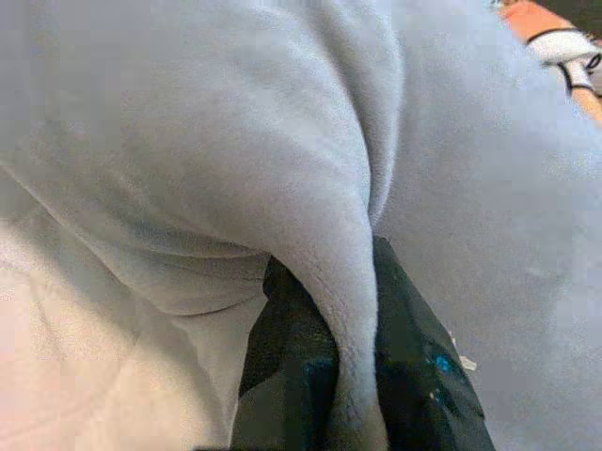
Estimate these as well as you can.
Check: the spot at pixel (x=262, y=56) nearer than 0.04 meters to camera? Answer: no
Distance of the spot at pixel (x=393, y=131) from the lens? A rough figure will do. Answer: Estimated at 10 centimeters.
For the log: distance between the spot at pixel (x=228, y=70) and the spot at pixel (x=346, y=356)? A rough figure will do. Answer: The distance is about 6 centimeters.
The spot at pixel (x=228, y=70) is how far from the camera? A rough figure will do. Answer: Its depth is about 8 centimeters.
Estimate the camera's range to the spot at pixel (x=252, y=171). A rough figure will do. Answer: Around 7 centimeters.
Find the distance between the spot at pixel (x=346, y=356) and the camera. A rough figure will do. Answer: The camera is 6 centimeters from the spot at pixel (x=346, y=356).
